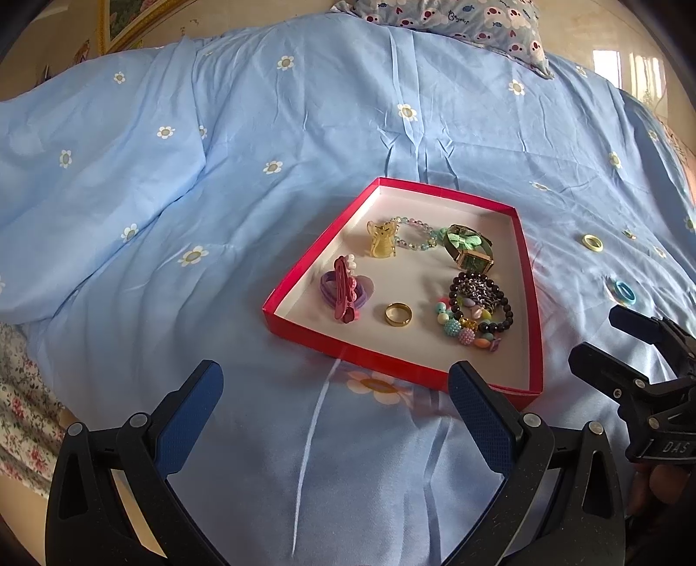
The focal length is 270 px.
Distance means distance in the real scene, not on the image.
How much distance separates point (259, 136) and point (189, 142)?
208 millimetres

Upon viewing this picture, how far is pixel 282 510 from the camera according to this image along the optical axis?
0.10 metres

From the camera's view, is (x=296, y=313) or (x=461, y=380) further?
(x=296, y=313)

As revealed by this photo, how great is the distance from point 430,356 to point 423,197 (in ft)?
0.86

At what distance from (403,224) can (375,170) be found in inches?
9.40

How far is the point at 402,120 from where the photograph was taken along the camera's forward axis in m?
0.48

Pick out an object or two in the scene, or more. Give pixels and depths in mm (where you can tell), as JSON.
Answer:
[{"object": "red tray", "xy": [533, 324], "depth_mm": 175}, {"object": "blue bedspread", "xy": [304, 144], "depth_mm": 553}, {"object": "pale bead bracelet", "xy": [413, 235]}, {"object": "black bead bracelet", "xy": [480, 296]}]

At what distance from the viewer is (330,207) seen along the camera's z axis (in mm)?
395

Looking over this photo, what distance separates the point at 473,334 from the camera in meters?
0.19

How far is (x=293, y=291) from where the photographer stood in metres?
0.23

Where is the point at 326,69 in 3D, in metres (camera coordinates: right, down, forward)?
(-0.020, -0.505, 0.477)

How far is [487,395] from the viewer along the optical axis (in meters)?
0.08

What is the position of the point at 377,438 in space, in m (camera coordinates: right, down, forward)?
(0.022, 0.081, 0.125)

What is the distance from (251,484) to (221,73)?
0.87 meters

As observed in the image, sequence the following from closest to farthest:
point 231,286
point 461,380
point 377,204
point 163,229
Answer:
point 461,380 < point 231,286 < point 377,204 < point 163,229

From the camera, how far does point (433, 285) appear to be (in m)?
0.24

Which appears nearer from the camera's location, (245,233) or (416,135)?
(245,233)

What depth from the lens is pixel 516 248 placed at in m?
0.26
